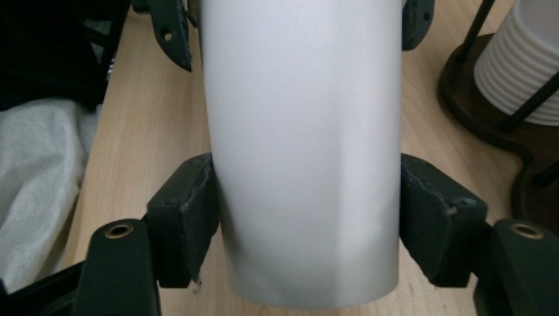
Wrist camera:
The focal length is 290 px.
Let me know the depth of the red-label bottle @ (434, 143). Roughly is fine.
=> I can't tell, because I don't see any red-label bottle.
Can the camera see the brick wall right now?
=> no
Less than 20 centimetres from the camera: is that where the cup @ (302, 144) is?
=> yes
